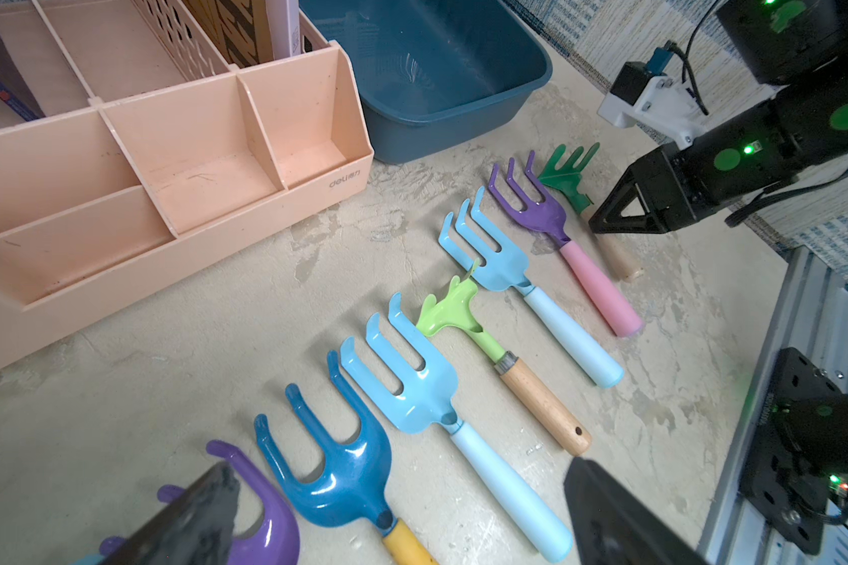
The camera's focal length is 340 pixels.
Prompt: The storage box at (x=27, y=259) — how far ahead of the fingertips along the approach axis? Use mm. Roughly is fine.
Response: roughly 110 millimetres

Prompt: The storage box at (x=27, y=259) - right of the hand or not? Write 1 for yes and 0 for no.
Response: 0

